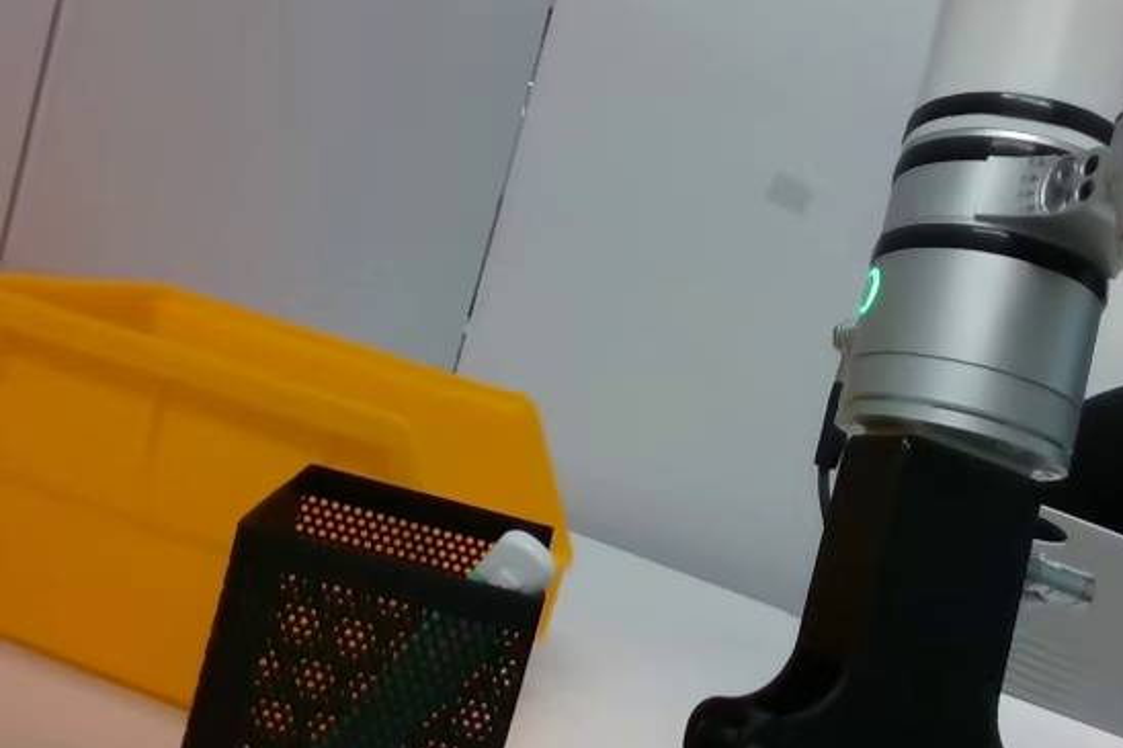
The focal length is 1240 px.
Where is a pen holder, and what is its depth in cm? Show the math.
Pixel: (347, 687)
Edges: (207, 650), (509, 726)
Size in the image = sqrt((509 - 207)**2 + (726 - 650)**2) = 311 px
True size ~ 6.9 cm
Distance from the camera = focal length * true size / size in the image = 1240 * 6.9 / 311 = 27.5 cm
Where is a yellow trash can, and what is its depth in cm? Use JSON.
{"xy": [183, 421], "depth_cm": 41.8}
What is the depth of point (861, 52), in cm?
84.3
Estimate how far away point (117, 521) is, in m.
0.426
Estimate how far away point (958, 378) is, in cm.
30.6
